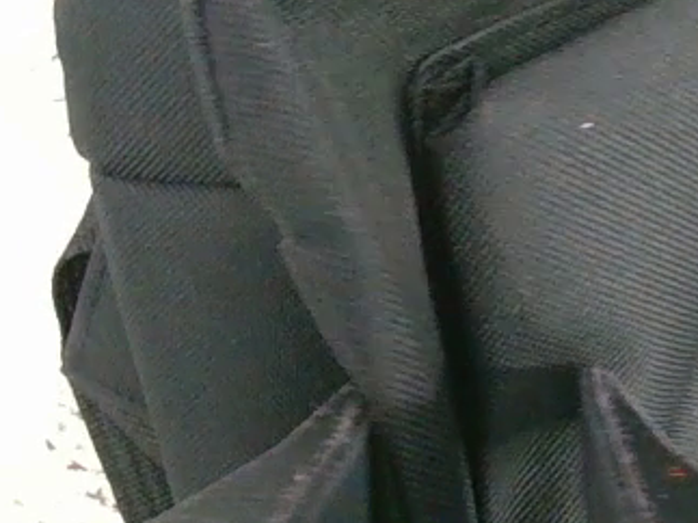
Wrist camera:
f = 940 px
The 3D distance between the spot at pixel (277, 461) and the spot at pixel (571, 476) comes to 5.8 centimeters.
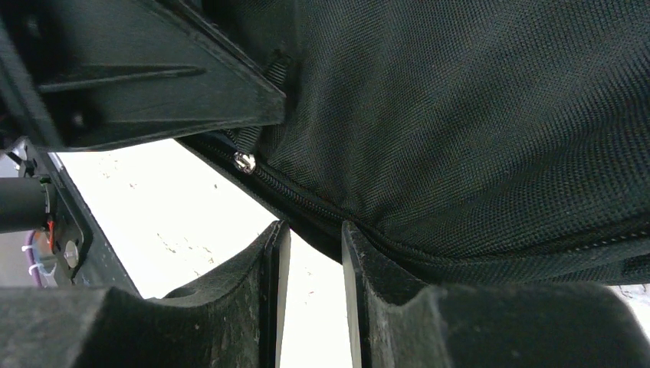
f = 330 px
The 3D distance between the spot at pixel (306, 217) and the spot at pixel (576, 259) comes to 10.0 centimeters.
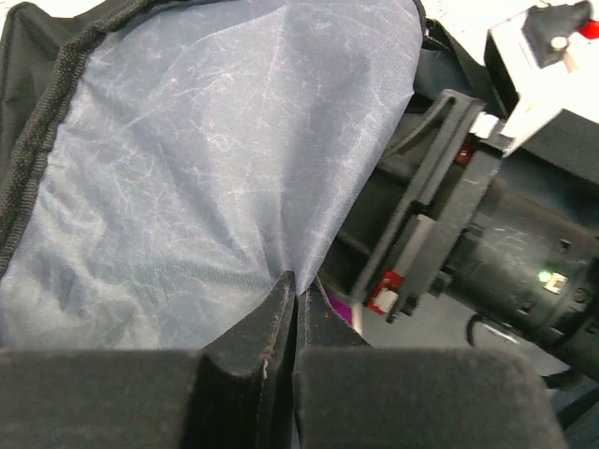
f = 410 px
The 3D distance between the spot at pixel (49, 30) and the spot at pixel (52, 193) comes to 12.8 centimeters.
